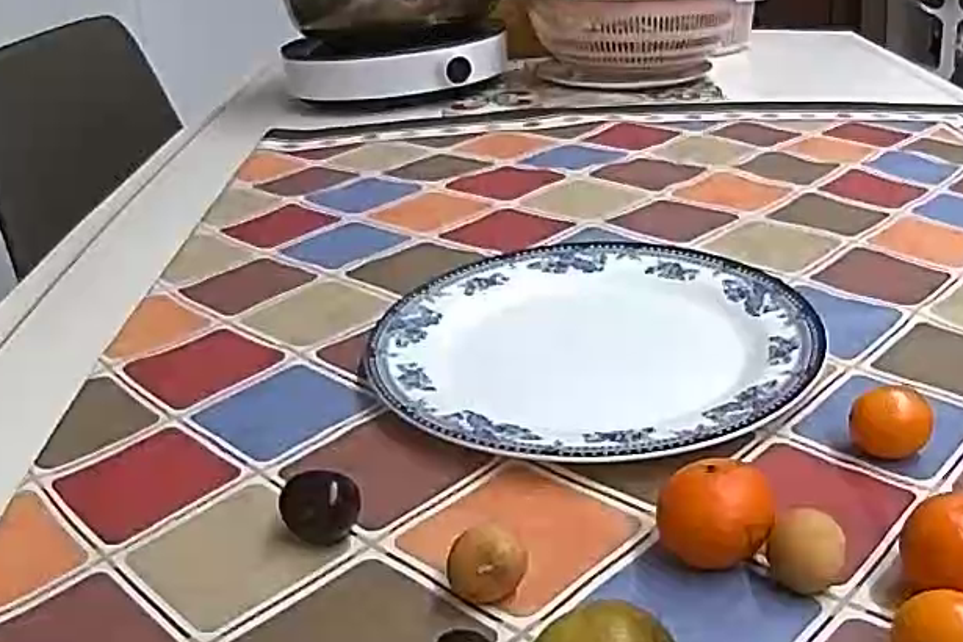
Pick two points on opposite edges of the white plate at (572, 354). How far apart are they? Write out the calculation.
Real span ~ 21.9 cm
Opposite edges: (365, 359), (826, 341)
Span in pixels = sqrt((826 - 365)**2 + (359 - 341)**2) = 461 px
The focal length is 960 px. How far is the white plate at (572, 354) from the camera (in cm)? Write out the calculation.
Distance from the camera = focal length * real span / span in pixels = 960 * 21.9 / 461 = 45.6 cm
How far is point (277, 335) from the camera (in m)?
0.512
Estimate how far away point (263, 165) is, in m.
0.811
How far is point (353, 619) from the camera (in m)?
0.318
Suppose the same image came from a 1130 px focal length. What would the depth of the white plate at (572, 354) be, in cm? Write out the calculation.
Distance from the camera = focal length * real span / span in pixels = 1130 * 21.9 / 461 = 53.7 cm
